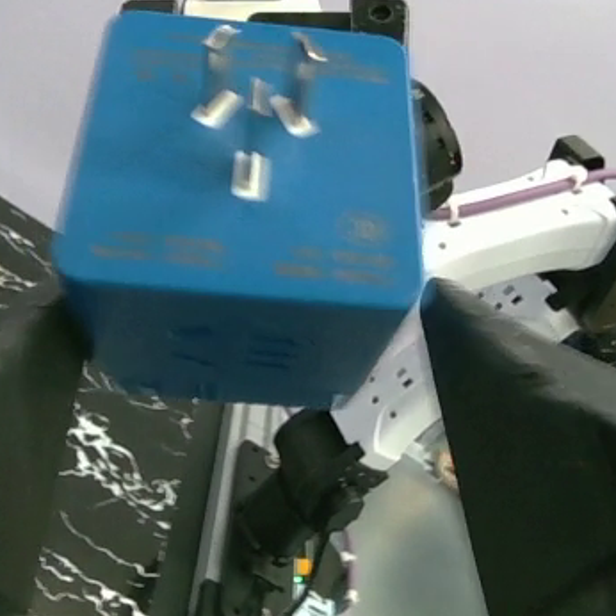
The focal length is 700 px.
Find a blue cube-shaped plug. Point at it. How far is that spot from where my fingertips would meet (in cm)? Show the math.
Where the fingertips would meet: pixel (259, 299), depth ≈ 14.9 cm
Blue cube-shaped plug: pixel (235, 255), depth ≈ 11.2 cm
Forward = object depth − fingertip depth = 11.2 − 14.9 = -3.7 cm
Right of the fingertips ≈ -0.3 cm
Down from the fingertips ≈ -1.2 cm
Total distance = √(forward² + right² + down²) = √((-3.7)² + (-0.3)² + (-1.2)²) = 3.9 cm
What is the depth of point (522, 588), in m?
0.096
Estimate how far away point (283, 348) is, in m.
0.127
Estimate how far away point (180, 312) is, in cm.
11.6
